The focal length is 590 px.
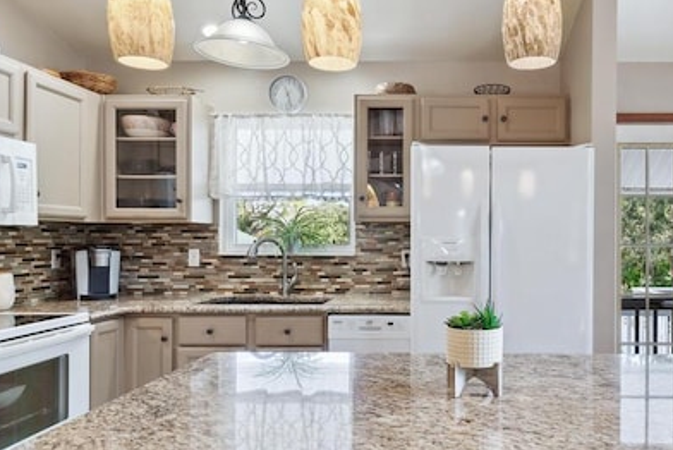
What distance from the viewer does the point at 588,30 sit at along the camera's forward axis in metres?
3.11

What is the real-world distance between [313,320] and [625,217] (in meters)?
2.20

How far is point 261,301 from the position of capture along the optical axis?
12.0 ft

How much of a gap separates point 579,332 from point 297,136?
6.77 ft

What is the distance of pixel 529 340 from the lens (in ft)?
9.53

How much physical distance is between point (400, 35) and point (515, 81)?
825mm

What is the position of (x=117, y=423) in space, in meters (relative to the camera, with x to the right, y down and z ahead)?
(-0.43, 0.39, 1.15)

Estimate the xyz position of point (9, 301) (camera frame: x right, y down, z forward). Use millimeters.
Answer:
(-1604, 377, 2885)

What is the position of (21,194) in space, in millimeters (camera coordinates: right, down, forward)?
(-1464, -137, 2748)

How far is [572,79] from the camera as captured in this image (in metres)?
3.44

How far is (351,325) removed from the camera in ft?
10.4

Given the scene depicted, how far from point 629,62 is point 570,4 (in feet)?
2.59

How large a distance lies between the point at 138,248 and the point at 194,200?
23.8 inches

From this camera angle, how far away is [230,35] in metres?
1.94

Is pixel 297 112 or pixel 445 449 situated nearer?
pixel 445 449

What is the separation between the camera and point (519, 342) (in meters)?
2.91

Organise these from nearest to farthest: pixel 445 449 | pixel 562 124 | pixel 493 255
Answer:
pixel 445 449, pixel 493 255, pixel 562 124

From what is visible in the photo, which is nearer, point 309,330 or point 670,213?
point 309,330

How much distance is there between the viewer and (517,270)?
2.92 m

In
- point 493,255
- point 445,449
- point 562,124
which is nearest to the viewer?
point 445,449

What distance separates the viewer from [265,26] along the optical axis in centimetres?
355

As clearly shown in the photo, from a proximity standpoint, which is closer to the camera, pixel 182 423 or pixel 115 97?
pixel 182 423

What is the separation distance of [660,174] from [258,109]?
8.69 ft
